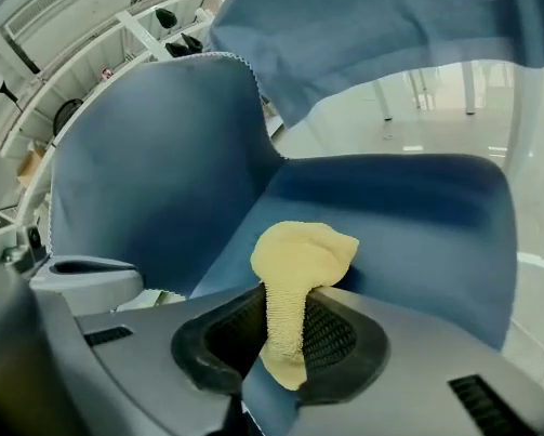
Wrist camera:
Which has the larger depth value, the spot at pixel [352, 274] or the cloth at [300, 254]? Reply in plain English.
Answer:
Of the two, the spot at pixel [352, 274] and the cloth at [300, 254], the farther is the spot at pixel [352, 274].
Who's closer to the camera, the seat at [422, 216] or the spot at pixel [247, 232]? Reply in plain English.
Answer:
Of the seat at [422, 216] and the spot at pixel [247, 232], the shallower in depth is the seat at [422, 216].
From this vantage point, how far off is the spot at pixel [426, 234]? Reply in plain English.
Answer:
The camera is separated from the spot at pixel [426, 234] by 12 cm.
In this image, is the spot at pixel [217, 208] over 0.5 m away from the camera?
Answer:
No.
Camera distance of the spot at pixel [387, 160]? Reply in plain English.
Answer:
The z-distance from the camera to the spot at pixel [387, 160] is 19 cm.
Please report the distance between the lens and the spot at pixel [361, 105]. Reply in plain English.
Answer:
The z-distance from the camera to the spot at pixel [361, 105] is 103 cm.
